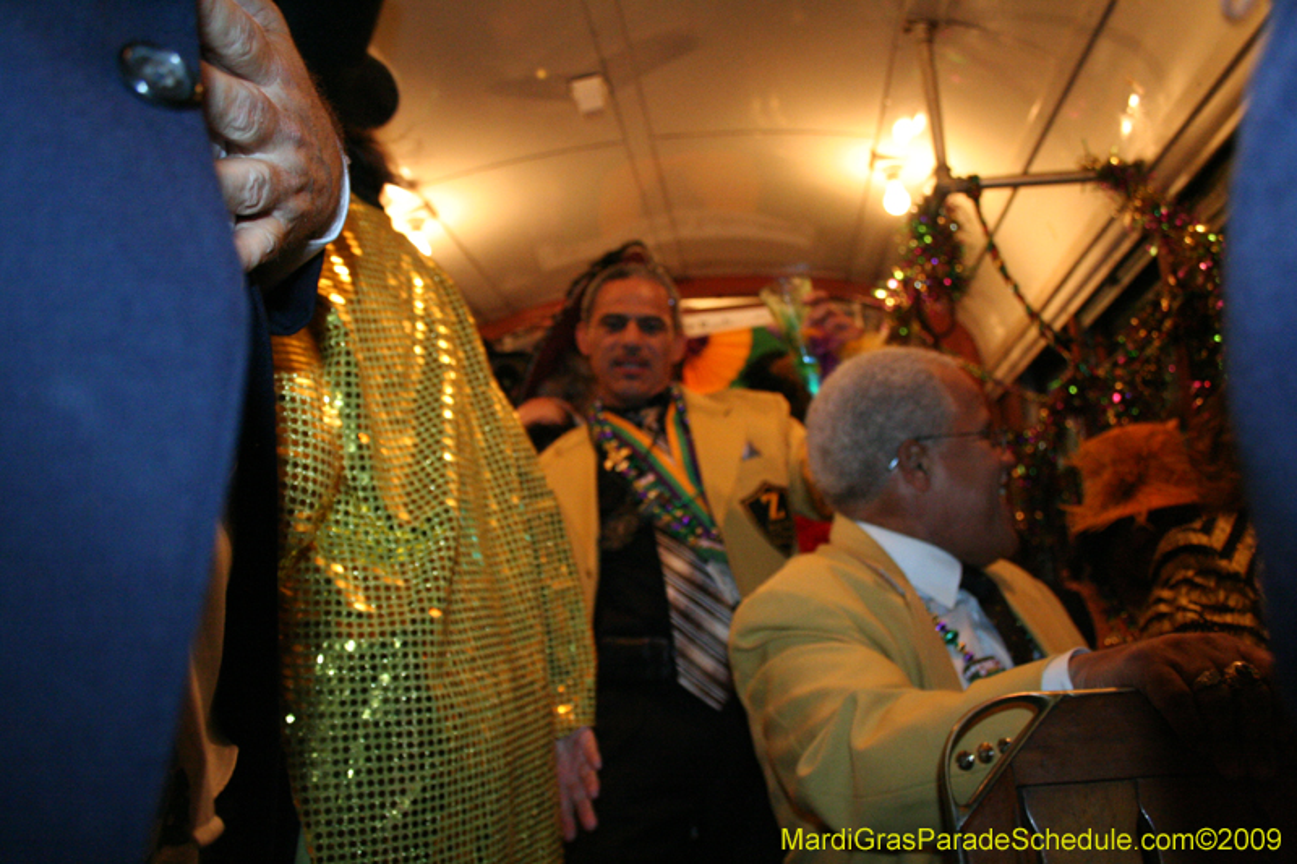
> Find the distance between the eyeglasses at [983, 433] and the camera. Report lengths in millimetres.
Maybe 1190 millimetres.
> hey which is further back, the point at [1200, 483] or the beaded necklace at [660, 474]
The beaded necklace at [660, 474] lies farther out.
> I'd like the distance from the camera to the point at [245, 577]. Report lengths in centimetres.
63.7 centimetres.
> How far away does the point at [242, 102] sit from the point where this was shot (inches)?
The depth is 20.1 inches.
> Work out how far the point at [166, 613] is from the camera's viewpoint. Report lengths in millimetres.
Around 421 millimetres.
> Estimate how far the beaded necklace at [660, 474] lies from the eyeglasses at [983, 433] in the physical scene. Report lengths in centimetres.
About 46.5 centimetres apart.
